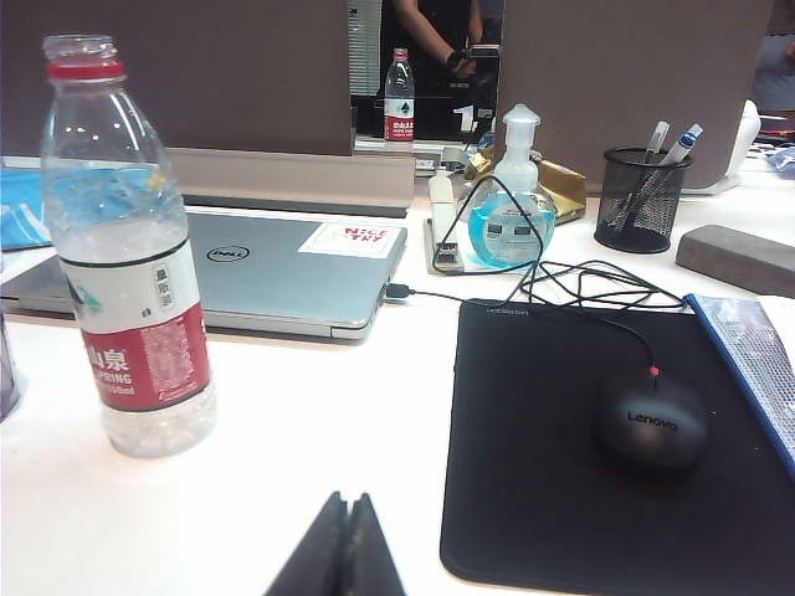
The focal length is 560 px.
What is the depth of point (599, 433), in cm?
33.8
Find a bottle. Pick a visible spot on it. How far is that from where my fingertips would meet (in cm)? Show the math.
Where the fingertips would meet: at (351, 516), depth ≈ 9.6 cm
Bottle: at (114, 210), depth ≈ 26.9 cm
Ahead = object depth - fingertip depth = 26.9 - 9.6 = 17.3 cm
Right of the fingertips ≈ -12.8 cm
Down from the fingertips ≈ -7.8 cm
Straight-line distance = sqrt(ahead^2 + right^2 + down^2) = sqrt(17.3^2 + (-12.8)^2 + (-7.8)^2) = 22.9 cm
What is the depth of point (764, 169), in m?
0.96
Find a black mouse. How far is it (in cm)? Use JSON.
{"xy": [650, 421], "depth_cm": 31.8}
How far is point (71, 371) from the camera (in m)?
0.41
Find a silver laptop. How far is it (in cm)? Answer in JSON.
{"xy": [275, 273], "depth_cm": 51.4}
